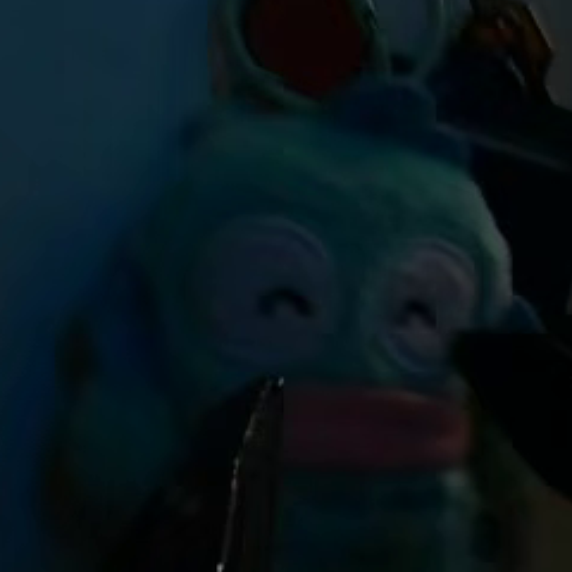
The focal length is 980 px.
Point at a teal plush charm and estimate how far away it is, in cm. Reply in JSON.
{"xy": [320, 249], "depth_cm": 16.6}
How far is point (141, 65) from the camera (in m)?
0.18
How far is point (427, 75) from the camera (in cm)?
20.9
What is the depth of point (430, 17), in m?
0.21
